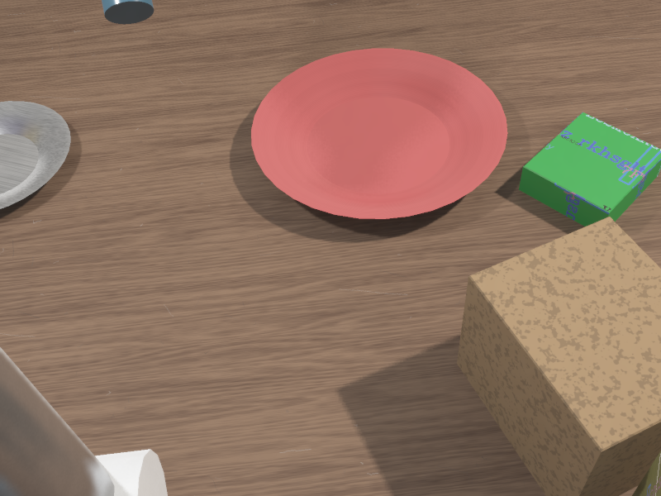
farther from camera: pixel [586, 379] or the plate at [378, 133]?
[1] pixel [586, 379]
[2] the plate at [378, 133]
=> 2
Let me know the depth of the box at [591, 171].
[1] 586 millimetres
[2] 1039 millimetres
=> 1
How far into the scene is pixel [318, 0], counting from the camera?
[1] 3290 millimetres
[2] 6618 millimetres
[3] 813 millimetres
[4] 1635 millimetres
=> 3
Depth estimate for pixel [372, 199], please.
[1] 607 millimetres
[2] 1288 millimetres
[3] 2731 millimetres
=> 1
